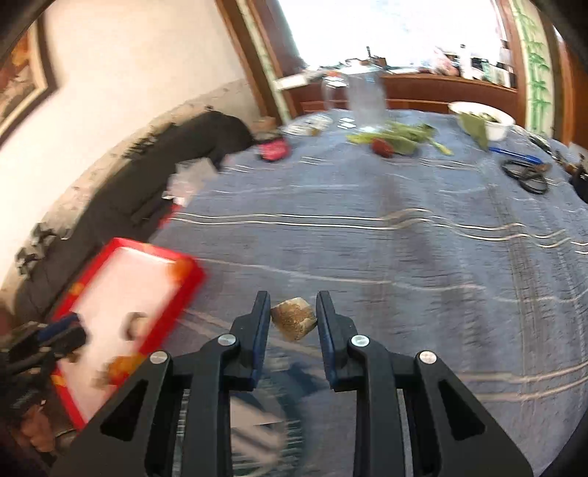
<question>Give the depth of the red fruit @ (382,146) relative to the camera. Measure in m.</question>
<answer>0.323 m.</answer>
<question>Along the viewing direction, how far away is the red tray @ (183,262) (m)?</question>
<answer>0.233 m.</answer>
<question>In this image, is the blue plaid cloth @ (404,257) over 0.3 m away from the camera? Yes or no?</question>
<answer>No.</answer>
<question>Farther one, the point at (410,75) or the point at (174,90)?</question>
<answer>The point at (174,90).</answer>
<question>Judging from the image, how far is the red fruit @ (382,146) from the blue plaid cloth @ (404,257) (m)?</question>
<answer>0.220 m.</answer>
<question>Estimate the distance between the camera and the point at (217,273). Measure in m.</question>
<answer>0.249 m.</answer>
<question>Depth to the point at (366,321), please. Measure in m.</question>
<answer>0.160 m.</answer>
